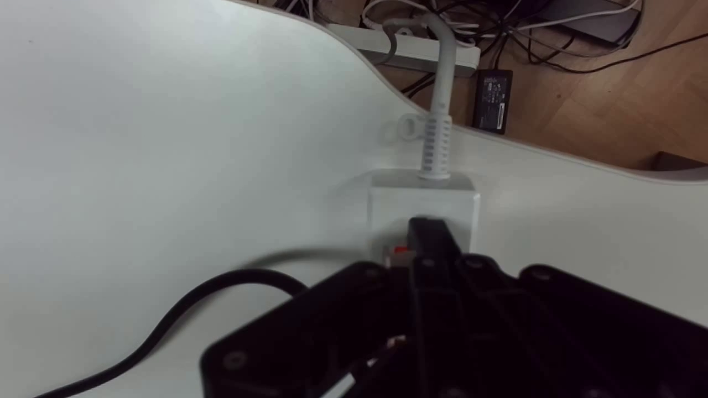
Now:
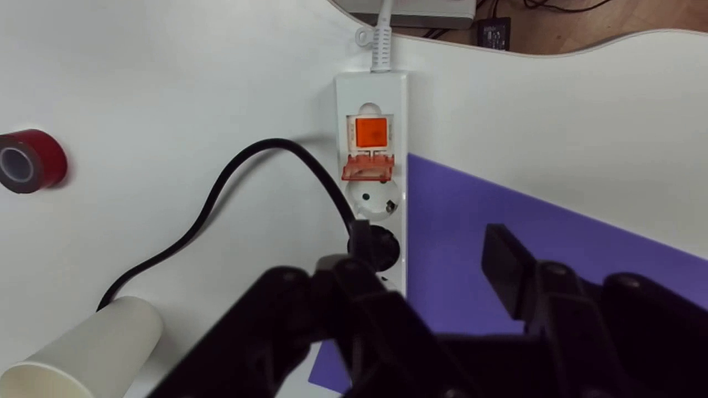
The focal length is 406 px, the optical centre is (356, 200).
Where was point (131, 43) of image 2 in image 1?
[63, 93]
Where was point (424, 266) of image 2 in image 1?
out of view
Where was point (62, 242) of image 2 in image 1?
out of view
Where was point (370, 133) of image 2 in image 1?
hidden
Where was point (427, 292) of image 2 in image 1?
out of view
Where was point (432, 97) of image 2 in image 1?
[495, 212]
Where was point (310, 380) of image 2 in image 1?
out of view
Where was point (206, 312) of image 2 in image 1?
out of view
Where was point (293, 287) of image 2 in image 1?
on the gripper
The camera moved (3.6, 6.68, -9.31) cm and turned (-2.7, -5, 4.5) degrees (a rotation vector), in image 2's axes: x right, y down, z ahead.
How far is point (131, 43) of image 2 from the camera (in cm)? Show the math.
Match in image 1: (63, 93)
Lens distortion: small
Corrected for the turn = (63, 93) rotated by (2.7, 5, -4.5) degrees = (103, 100)
Disparity in y = 100 - 43 = 57 px
Pixels from centre = 100 - 200 = -100 px
Depth = (focal length × move down - pixels from centre × move ahead) / disparity = (406 × 6.68 - (-100) × (-9.31)) / 57 = (2712.08 - 931) / 57 = 1781.08 / 57 = 31.2 cm
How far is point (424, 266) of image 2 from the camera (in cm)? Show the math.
Match in image 1: out of view, so can't triangulate
Depth by eye ≈ 35.2 cm
